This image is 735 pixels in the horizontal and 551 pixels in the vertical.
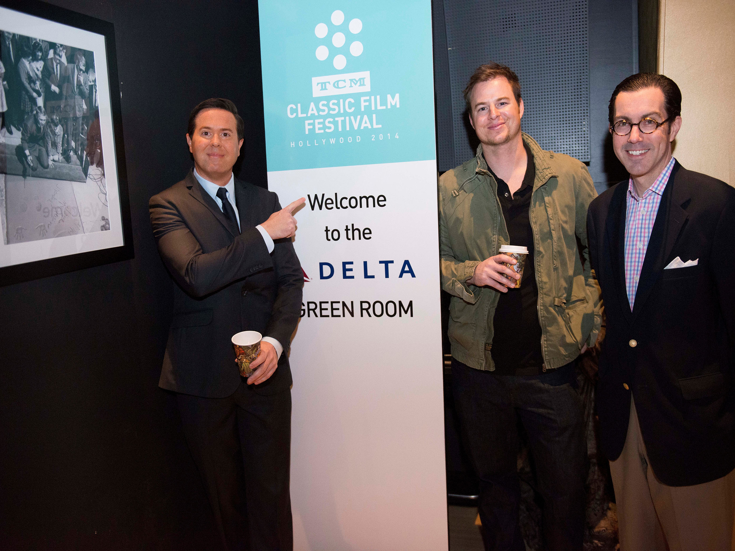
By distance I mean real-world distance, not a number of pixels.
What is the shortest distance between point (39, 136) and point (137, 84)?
1.89ft

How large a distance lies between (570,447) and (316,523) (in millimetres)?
1272

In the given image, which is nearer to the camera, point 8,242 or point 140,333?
point 8,242

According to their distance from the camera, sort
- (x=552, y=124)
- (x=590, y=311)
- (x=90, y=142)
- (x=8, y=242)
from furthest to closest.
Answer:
(x=552, y=124), (x=590, y=311), (x=90, y=142), (x=8, y=242)

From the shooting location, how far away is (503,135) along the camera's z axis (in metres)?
2.09

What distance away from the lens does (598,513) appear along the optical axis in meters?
2.84

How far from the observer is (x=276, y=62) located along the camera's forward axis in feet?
7.80

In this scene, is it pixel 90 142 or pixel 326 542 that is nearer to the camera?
pixel 90 142

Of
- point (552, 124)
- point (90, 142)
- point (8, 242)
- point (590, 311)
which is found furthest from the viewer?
point (552, 124)

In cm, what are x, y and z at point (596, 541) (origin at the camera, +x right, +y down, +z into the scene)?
(123, 143, 278)

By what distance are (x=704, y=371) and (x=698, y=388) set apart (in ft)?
0.21

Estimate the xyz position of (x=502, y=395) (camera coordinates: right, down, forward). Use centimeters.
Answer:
(57, 50, 218)

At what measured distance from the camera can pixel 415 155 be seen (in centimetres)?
228

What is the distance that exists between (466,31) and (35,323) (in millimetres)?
2744

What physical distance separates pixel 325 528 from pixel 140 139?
1981 mm

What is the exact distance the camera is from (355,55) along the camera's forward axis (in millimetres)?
2279

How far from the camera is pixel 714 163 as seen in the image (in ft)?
7.90

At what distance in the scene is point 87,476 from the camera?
1814 mm

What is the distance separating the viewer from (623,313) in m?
1.83

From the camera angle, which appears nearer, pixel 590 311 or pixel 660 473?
pixel 660 473

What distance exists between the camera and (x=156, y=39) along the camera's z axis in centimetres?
218

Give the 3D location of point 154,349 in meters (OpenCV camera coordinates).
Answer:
(-0.90, 0.31, 2.18)

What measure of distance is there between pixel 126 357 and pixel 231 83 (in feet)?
5.02
